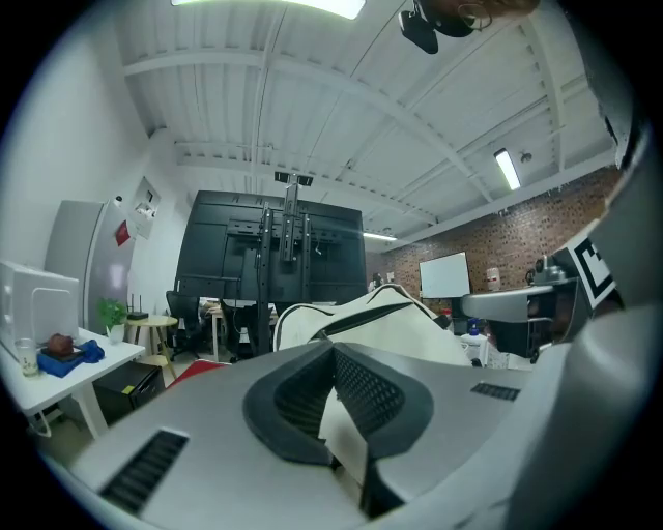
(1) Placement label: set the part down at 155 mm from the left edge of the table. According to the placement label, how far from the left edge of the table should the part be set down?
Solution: The part should be set down 155 mm from the left edge of the table.
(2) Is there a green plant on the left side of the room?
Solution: Yes, there is a green plant on the left side.
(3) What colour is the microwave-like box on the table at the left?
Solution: The microwave-like box is white.
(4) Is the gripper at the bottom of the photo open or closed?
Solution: It looks closed.
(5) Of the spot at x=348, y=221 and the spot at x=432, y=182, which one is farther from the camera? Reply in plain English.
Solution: The spot at x=432, y=182 is further away.
